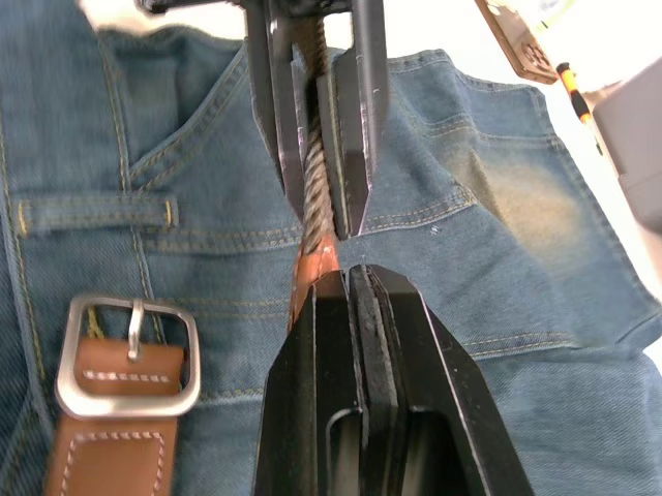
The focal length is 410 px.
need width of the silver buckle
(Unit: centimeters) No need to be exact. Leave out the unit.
4
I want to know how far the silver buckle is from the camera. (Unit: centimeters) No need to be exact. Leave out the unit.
11
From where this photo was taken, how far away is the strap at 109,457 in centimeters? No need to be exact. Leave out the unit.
11
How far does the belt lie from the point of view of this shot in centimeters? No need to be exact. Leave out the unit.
12
